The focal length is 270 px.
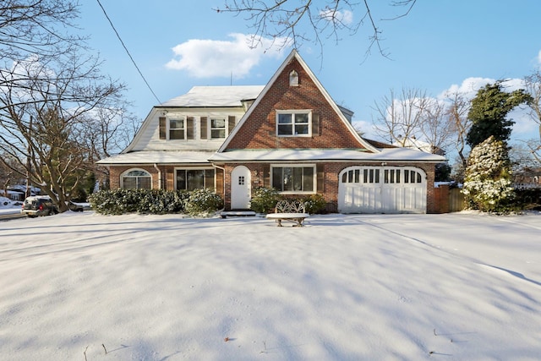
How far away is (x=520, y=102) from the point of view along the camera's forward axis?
17047 mm

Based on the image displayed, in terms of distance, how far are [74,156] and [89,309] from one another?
2385 centimetres

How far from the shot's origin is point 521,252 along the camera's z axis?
629 centimetres

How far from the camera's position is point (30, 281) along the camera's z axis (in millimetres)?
4402

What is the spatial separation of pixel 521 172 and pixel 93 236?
24788 millimetres

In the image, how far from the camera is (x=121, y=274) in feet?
15.4

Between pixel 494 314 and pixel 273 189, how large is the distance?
33.8 ft

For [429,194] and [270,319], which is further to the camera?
[429,194]

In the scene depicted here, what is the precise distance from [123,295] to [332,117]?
12.6 metres

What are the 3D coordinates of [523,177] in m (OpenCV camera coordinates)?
(16.78, -0.22, 17.86)

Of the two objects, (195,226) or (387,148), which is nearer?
(195,226)

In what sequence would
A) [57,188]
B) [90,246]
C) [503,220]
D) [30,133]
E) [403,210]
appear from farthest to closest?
[57,188], [403,210], [503,220], [30,133], [90,246]

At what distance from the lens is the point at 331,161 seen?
13.5 meters

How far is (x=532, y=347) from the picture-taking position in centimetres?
299

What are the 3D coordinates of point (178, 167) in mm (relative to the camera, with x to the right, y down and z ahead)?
(-5348, -739, 15711)

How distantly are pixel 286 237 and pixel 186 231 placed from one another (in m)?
3.38

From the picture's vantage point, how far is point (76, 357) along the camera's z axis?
2736 mm

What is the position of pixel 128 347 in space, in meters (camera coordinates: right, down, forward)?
(-1.53, 1.79, 2.89)

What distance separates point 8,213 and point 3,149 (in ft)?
44.2

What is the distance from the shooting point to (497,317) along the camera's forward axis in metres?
3.52

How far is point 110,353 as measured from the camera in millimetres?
2777

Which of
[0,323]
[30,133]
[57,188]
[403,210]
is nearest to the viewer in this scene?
[0,323]

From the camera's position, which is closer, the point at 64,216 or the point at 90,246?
the point at 90,246
